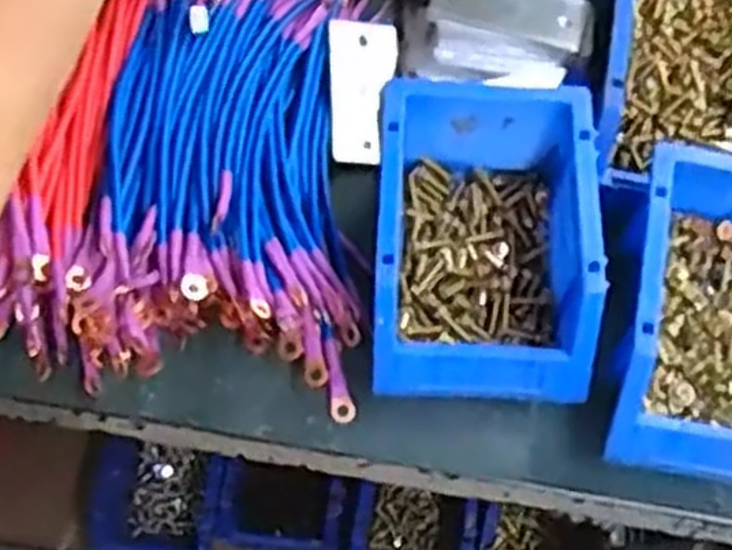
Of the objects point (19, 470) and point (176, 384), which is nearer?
point (176, 384)

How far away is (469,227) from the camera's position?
0.537m

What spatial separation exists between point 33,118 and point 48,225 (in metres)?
0.201

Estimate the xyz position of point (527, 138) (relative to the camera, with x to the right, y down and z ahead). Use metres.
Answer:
(0.088, -0.074, 0.531)

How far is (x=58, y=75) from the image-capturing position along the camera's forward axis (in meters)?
0.321

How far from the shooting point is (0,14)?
11.39 inches

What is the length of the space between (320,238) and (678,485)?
221 millimetres

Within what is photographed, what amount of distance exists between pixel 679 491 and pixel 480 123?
8.45 inches

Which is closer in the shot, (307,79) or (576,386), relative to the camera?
(576,386)

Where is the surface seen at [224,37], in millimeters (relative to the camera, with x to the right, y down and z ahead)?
(-79, -133, 557)

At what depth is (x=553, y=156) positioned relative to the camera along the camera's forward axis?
0.540 metres

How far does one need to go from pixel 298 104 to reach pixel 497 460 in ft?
0.739

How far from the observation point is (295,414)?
0.497 m

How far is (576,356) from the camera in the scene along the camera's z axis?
470 mm

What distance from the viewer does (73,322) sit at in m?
0.496

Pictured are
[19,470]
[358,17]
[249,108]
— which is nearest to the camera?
[249,108]

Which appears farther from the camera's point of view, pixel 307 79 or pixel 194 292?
pixel 307 79

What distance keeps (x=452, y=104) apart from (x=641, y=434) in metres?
0.192

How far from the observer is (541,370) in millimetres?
476

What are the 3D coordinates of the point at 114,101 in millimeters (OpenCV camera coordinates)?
(-138, -95, 548)

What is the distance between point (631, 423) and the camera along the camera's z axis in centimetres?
45.1

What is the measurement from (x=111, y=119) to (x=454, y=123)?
185 mm

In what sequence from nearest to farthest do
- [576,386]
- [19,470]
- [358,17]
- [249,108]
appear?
1. [576,386]
2. [249,108]
3. [358,17]
4. [19,470]
